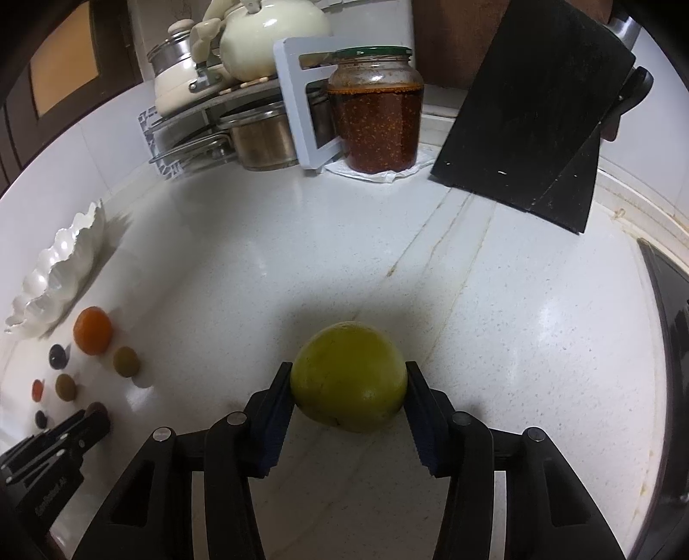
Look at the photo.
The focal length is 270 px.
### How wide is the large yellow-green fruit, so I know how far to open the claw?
1.7 inches

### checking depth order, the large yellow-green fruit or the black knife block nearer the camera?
the large yellow-green fruit

